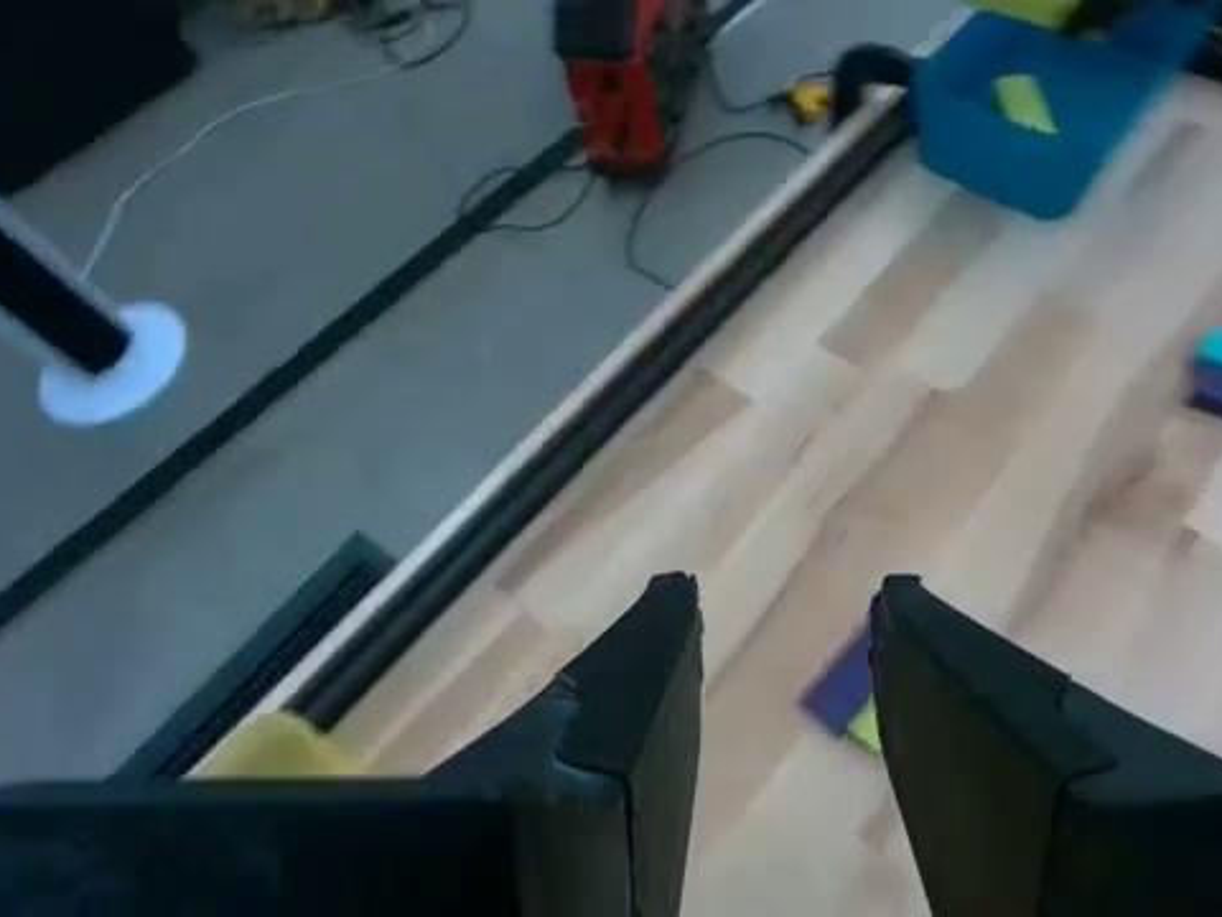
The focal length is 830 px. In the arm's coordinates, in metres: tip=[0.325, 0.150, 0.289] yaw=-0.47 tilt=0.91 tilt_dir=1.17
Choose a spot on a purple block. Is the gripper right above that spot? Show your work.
Purple block: at (838, 696)
Spot straight below the gripper: (803, 863)
Error right in the picture ≈ 0.020 m
Error up in the picture ≈ 0.069 m
Picture right, in the arm's axes = (cos(yaw), sin(yaw)) = (cos(-0.47), sin(-0.47)) = (0.892, -0.453)
Picture up, in the arm's axes = (-sin(yaw), cos(yaw)) = (0.453, 0.892)
Move = error right · picture right + error up · picture up = 0.020 · (0.892, -0.453) + 0.069 · (0.453, 0.892) = (0.049, 0.052) m
New position = tip + move = (0.325, 0.150) + (0.049, 0.052) = (0.374, 0.202) m
Distance to move = √(0.049² + 0.052²) = 0.071 m
Lined up (within 0.02 m)? 0.071 ≥ 0.02, so no
